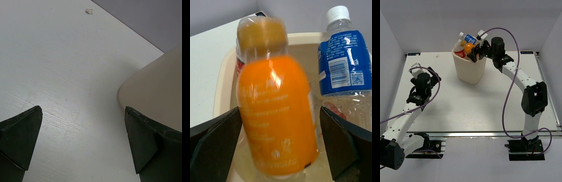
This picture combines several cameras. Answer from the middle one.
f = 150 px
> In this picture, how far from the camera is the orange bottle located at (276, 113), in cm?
It's about 11cm away.
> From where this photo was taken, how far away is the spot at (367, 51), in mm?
The depth is 169mm.
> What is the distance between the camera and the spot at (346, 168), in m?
0.08m, roughly.
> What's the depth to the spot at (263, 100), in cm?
Its depth is about 11cm.
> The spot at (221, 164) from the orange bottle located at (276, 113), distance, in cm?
Somewhere around 5cm.
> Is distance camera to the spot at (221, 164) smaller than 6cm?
no
